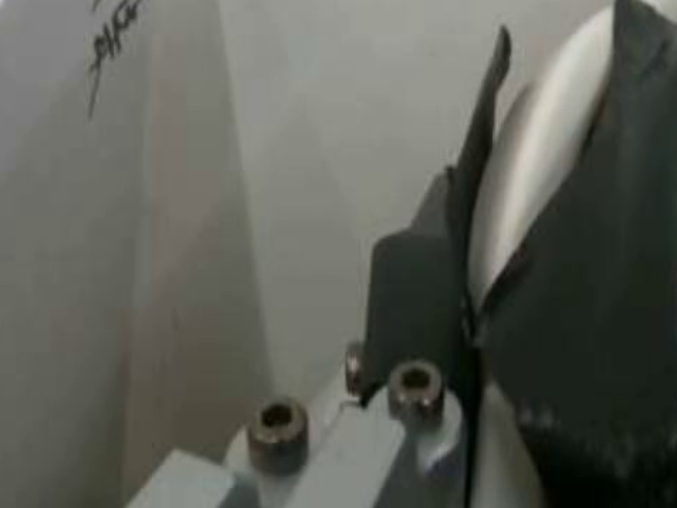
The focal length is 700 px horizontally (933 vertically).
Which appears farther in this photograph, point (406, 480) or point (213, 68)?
point (213, 68)

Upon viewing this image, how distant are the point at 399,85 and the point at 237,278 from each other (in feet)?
0.354

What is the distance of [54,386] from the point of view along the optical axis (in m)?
0.216

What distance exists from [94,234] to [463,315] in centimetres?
13.6

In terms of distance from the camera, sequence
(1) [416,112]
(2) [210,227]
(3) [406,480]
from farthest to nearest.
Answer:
1. (2) [210,227]
2. (1) [416,112]
3. (3) [406,480]

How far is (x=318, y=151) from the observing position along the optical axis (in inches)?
9.02

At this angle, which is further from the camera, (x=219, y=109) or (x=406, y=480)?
(x=219, y=109)

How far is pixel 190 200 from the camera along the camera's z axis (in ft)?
0.861

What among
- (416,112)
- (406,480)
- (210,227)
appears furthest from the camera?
(210,227)

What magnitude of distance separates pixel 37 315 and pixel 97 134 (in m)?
0.039

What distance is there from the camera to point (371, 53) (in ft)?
0.656

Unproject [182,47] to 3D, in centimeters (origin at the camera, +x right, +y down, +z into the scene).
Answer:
(-4.7, -4.8, 21.9)

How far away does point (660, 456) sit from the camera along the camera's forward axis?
0.281 ft

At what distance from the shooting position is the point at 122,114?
20.3cm

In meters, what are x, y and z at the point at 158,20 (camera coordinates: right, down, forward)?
(-0.053, -0.053, 0.213)

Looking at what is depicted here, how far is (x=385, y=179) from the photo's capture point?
0.737ft

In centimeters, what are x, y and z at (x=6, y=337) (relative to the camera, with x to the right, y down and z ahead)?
(-7.9, 1.5, 17.6)

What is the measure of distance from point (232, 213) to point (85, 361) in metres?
0.062

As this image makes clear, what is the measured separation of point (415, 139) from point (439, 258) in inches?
3.98

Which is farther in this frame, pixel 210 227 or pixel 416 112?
pixel 210 227

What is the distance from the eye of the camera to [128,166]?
220mm

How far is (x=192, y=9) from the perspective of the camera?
211 mm
